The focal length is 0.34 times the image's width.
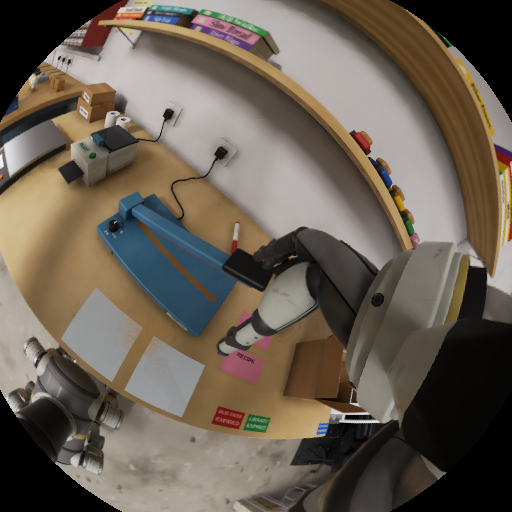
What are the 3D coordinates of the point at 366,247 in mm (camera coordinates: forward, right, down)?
(617, 455, -35)

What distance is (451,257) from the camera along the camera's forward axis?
24mm

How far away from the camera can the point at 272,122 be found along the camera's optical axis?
0.430 meters

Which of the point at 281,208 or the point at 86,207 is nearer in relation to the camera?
the point at 86,207

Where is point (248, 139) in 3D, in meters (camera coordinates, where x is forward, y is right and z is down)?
(0.490, -0.025, -0.388)

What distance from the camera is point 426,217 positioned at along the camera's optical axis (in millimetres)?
424

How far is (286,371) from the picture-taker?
1.569 ft

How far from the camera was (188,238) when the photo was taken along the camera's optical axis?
31.0 centimetres

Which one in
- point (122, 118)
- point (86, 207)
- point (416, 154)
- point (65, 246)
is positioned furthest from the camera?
point (122, 118)

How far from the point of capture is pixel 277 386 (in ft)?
1.415

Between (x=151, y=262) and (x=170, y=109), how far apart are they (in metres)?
0.580

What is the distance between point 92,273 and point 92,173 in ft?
0.914

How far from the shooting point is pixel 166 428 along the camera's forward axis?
635 mm

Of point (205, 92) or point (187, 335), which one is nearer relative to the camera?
point (187, 335)

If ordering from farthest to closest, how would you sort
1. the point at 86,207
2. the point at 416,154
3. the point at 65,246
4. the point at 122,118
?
the point at 122,118 > the point at 416,154 > the point at 86,207 > the point at 65,246

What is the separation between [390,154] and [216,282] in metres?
0.655

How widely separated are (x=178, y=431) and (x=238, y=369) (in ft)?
3.490

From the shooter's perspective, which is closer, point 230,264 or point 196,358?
point 230,264

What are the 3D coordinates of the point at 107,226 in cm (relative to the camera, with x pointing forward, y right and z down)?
(30.1, -35.0, -6.9)

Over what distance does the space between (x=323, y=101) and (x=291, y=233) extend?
51.0 cm

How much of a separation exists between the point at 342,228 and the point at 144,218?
0.640 meters

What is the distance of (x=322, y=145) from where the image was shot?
43.4 centimetres

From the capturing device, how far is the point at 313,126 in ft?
1.319
